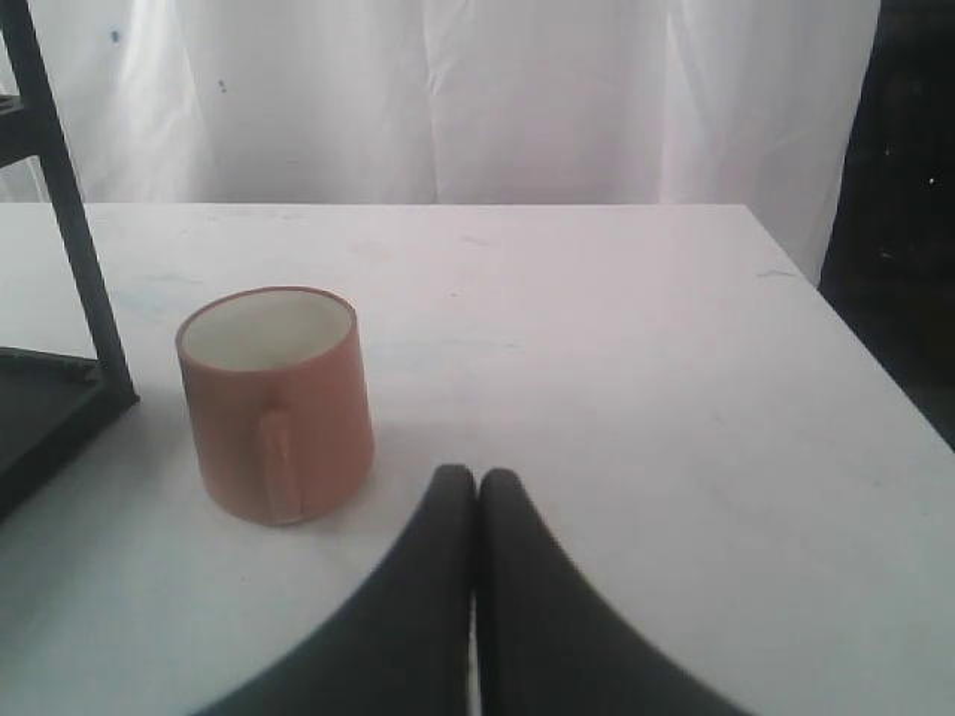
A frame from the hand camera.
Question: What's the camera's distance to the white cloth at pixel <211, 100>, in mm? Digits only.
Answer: 761

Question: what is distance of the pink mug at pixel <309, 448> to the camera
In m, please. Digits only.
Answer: 0.330

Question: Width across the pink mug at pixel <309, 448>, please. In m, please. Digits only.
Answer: 0.080

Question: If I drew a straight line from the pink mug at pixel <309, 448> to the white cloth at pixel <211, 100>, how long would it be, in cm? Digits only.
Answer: 55.5

